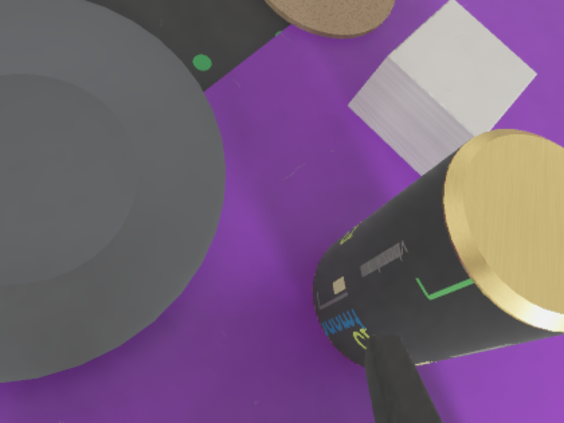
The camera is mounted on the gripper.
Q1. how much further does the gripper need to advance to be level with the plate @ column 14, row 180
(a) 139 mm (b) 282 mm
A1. a

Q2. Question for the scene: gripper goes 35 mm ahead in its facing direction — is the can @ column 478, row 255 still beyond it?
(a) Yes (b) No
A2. a

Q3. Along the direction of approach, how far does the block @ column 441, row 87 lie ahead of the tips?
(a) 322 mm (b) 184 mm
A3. b

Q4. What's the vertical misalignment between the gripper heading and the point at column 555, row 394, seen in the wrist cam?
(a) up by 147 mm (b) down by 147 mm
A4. b

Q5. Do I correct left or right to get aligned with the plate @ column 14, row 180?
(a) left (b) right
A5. a

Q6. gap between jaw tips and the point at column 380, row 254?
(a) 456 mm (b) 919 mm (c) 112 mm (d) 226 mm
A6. c

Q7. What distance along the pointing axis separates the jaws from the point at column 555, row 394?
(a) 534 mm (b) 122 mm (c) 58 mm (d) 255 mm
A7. b

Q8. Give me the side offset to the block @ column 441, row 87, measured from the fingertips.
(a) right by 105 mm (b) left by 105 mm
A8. a

